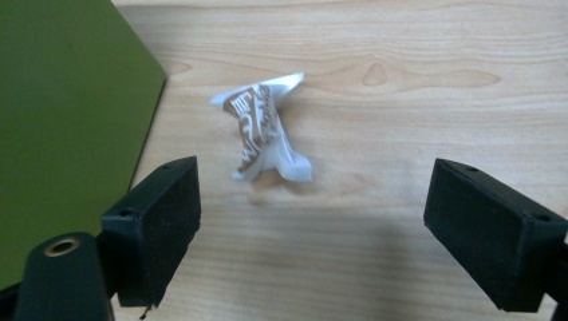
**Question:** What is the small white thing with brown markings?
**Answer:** It is a small wrapped item, like a candy, with twisted or flared ends.

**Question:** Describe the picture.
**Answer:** A small white and brown wrapped item lies on a light wood-grain surface between two black gripper fingers, with a large green object at the left.

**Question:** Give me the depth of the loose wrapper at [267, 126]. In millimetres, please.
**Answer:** 119

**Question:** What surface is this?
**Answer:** A light wood-grain tabletop

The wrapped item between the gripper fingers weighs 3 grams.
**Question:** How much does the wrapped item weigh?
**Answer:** The wrapped item weighs 3 grams.

